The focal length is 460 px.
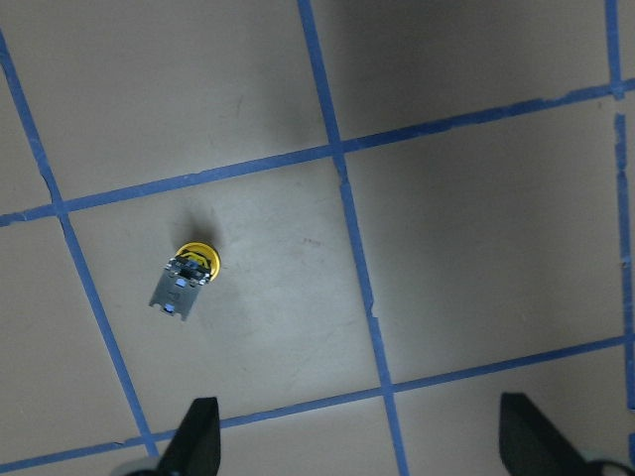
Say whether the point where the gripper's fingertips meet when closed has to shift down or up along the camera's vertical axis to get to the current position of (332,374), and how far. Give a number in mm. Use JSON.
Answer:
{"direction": "down", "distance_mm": 73}

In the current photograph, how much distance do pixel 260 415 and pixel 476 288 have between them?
0.799ft

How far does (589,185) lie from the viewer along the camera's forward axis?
0.406 metres

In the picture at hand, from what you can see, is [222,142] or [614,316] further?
[614,316]

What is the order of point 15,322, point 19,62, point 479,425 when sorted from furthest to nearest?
point 479,425 → point 15,322 → point 19,62

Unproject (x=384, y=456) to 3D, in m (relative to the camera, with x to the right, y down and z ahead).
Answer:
(0.066, 0.224, 0.474)

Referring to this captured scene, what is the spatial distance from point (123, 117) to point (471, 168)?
0.295 m

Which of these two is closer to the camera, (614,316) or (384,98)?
(384,98)

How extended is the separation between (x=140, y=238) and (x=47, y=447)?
0.243 m

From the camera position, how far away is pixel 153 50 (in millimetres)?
363

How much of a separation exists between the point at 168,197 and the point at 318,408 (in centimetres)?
24.8

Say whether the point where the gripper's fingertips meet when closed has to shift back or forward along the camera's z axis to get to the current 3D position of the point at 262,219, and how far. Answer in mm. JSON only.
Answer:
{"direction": "forward", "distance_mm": 243}

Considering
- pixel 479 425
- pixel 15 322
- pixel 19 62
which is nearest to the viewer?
pixel 19 62

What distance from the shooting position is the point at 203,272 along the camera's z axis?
0.360 meters

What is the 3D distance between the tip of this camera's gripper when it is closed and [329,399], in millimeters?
310

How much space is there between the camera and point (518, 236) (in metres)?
0.417

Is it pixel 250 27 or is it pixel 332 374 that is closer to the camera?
pixel 250 27

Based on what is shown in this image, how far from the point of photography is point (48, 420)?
1.466 feet

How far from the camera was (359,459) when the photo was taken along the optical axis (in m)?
0.474

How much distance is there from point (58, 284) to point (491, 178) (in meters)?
0.395

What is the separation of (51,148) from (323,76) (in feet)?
0.762

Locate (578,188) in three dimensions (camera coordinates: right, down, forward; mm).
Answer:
(229, -45, 407)

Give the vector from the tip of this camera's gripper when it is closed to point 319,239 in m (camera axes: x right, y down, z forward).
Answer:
(-0.013, -0.058, 0.249)

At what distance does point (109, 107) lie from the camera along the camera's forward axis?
0.373 metres

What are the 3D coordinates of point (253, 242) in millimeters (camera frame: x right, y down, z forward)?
(-59, 2, 408)

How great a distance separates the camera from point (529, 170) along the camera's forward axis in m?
0.400

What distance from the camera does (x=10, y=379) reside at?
434 millimetres
